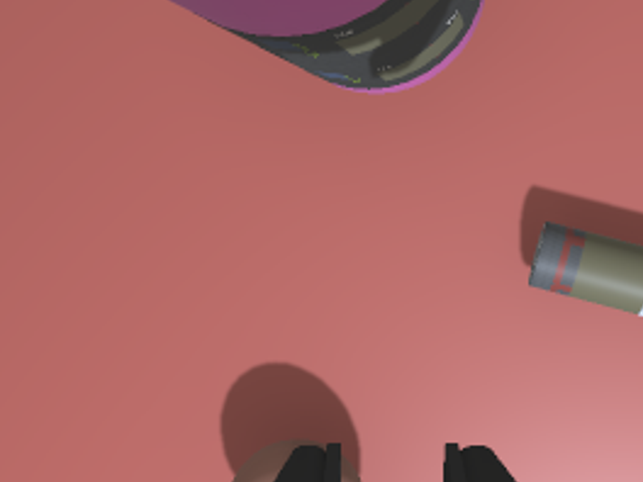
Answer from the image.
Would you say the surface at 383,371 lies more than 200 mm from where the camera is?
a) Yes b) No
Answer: a)
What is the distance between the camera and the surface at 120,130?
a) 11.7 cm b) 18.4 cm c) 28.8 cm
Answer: c)
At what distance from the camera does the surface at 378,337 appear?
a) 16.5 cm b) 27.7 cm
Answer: b)
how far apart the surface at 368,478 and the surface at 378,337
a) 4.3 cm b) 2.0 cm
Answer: a)
